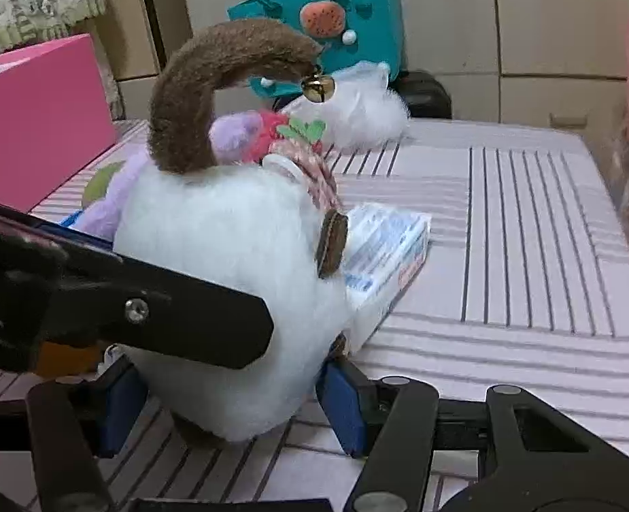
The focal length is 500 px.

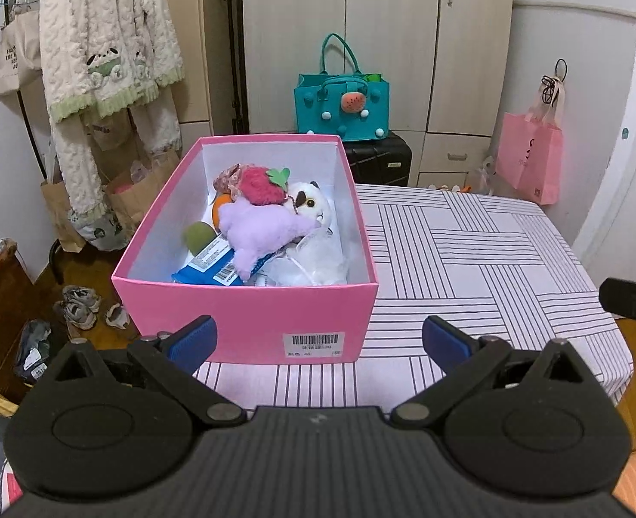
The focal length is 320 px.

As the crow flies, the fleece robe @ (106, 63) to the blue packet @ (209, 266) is 30.1 in.
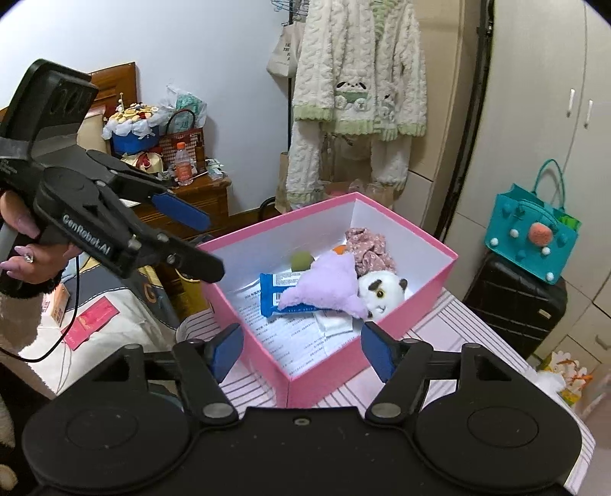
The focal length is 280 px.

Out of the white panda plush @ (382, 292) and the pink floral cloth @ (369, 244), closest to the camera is the white panda plush.
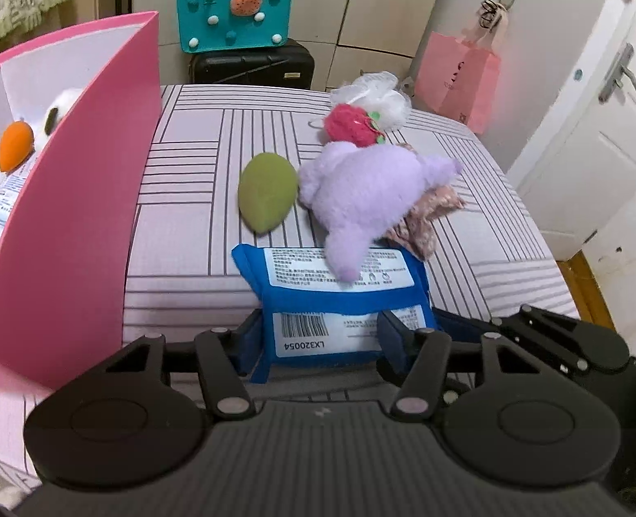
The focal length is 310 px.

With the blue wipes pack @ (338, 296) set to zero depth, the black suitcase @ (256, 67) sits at 20.8 in.
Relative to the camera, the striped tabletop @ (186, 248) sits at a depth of 7.2 in.
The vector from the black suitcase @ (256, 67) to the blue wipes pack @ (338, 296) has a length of 30.4 in.
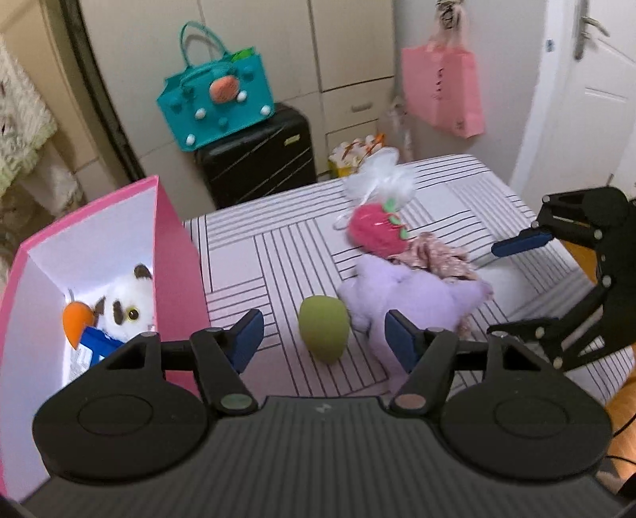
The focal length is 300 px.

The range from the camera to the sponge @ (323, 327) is 8.5 in.
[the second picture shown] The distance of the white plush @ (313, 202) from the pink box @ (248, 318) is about 7.1 in.
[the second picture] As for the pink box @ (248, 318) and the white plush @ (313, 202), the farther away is the white plush.
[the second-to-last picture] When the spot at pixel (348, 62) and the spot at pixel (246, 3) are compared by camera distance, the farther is the spot at pixel (348, 62).
